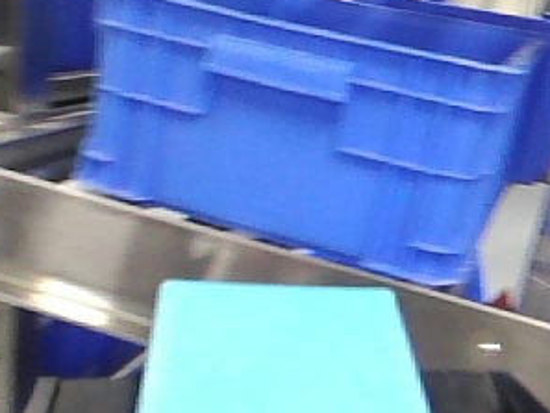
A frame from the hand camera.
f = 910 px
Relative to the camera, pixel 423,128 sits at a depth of 24.9 inches.
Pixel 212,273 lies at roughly 25.3 inches from the camera.
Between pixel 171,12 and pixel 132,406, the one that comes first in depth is pixel 132,406.
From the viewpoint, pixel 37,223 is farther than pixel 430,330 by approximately 3.6 inches.
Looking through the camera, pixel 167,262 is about 25.9 inches away.
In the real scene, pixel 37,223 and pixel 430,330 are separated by 11.8 inches, point to point.
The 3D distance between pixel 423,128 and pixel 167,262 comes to 8.0 inches.
